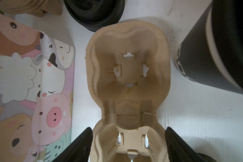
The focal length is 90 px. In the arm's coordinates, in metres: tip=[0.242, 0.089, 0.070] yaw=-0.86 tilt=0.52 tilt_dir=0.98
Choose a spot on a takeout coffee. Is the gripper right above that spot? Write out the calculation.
Takeout coffee: at (204, 60)
Spot straight below the gripper: (129, 123)
Gap right in the image ~ 0.058 m
Gap up in the image ~ 0.061 m
Image right, in the arm's axes = (cos(yaw), sin(yaw)) = (cos(-0.86), sin(-0.86)) = (0.652, -0.758)
Image up, in the arm's axes = (-sin(yaw), cos(yaw)) = (0.758, 0.652)
Move = gap right * image right + gap up * image up = 0.058 * (0.652, -0.758) + 0.061 * (0.758, 0.652) = (0.084, -0.004) m
New position = tip + move = (0.242, 0.089) + (0.084, -0.004) = (0.326, 0.085) m
Distance to move = sqrt(0.084**2 + (-0.004)**2) = 0.084 m
Lined up (within 0.02 m)? 0.084 >= 0.02, so no
